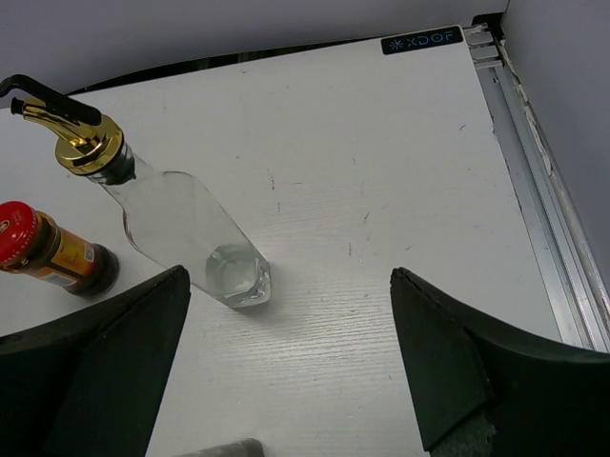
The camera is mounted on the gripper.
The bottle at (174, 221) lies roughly 13 cm from the fingertips.
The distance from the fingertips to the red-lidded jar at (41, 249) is 33 cm.
